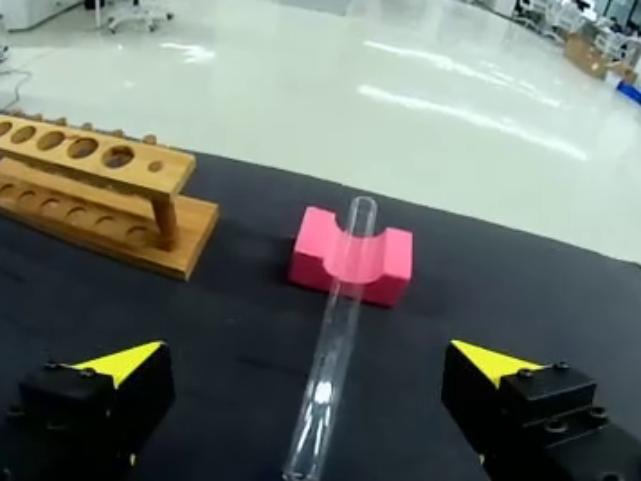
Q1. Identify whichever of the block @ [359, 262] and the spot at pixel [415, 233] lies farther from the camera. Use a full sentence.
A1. Of the two, the block @ [359, 262] and the spot at pixel [415, 233], the farther is the spot at pixel [415, 233].

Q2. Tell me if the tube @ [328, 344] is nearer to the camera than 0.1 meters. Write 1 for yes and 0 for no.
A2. 0

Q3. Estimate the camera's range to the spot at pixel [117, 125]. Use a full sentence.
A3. The spot at pixel [117, 125] is at a depth of 1.627 meters.

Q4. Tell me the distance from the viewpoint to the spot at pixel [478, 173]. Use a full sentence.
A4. From the lens, the spot at pixel [478, 173] is about 1.889 meters away.

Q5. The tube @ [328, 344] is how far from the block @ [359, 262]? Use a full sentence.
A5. Taking depth into account, the block @ [359, 262] and the tube @ [328, 344] are 0.061 meters apart.

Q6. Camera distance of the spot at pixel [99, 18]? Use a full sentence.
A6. The image puts the spot at pixel [99, 18] at a depth of 2.437 meters.

